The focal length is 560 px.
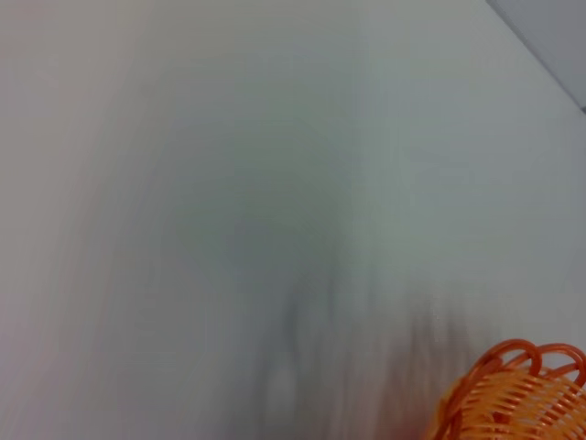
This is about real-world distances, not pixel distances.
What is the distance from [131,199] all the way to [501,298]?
206mm

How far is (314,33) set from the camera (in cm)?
23.6

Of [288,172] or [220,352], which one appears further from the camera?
[288,172]

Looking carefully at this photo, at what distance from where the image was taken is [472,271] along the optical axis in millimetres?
274

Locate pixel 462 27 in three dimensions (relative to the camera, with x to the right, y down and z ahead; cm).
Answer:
(10.9, -12.1, 34.9)

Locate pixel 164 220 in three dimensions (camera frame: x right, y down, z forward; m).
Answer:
(-0.035, -0.001, 0.160)

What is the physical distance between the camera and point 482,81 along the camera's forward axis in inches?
13.65

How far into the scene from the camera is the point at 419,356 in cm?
22.6

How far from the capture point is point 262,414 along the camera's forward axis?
164 millimetres

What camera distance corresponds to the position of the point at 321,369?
18.6 cm

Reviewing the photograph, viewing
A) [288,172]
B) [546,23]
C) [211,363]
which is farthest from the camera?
[546,23]

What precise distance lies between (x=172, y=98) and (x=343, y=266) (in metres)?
0.086

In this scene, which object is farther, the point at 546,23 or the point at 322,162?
the point at 546,23

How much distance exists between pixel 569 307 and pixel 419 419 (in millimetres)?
181

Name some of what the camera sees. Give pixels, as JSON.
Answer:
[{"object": "basket", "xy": [514, 395]}]

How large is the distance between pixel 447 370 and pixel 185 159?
0.144 m

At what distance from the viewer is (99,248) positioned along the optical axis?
14.4 cm

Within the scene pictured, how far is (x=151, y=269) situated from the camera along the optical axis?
153 mm
